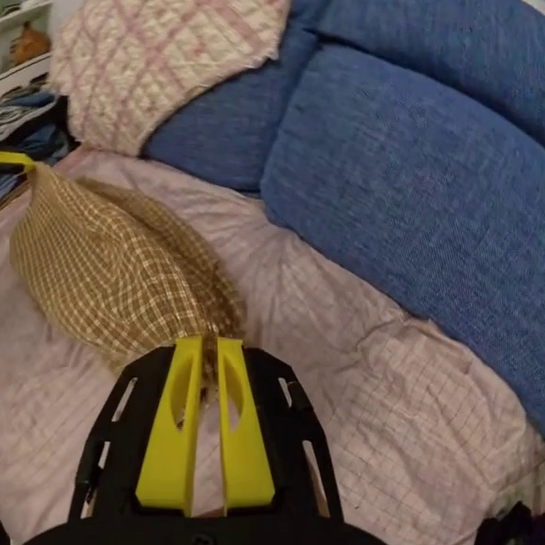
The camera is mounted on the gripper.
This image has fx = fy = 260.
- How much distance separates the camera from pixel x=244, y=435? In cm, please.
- I'd estimate 6.5cm.
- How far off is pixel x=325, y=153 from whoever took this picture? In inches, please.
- 13.2in, roughly.
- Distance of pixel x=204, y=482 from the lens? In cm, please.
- It's about 20.8cm away.
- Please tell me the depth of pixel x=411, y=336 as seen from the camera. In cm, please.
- About 33.2cm from the camera.
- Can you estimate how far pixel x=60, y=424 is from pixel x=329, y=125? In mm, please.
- approx 510mm
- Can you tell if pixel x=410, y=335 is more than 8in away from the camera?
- yes
